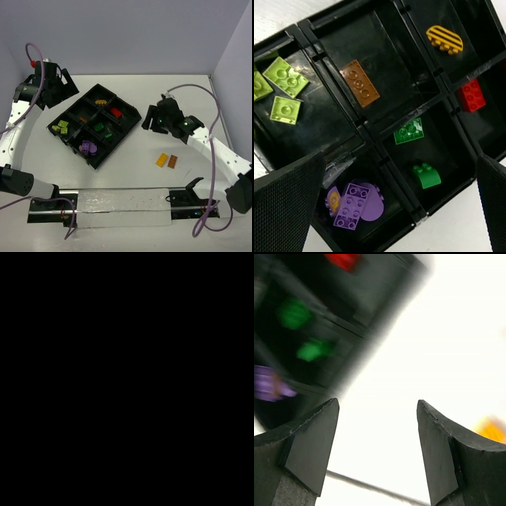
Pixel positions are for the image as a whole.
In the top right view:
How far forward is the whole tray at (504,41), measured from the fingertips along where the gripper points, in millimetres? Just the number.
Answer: 257
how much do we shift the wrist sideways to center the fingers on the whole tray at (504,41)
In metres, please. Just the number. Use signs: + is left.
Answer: -0.138
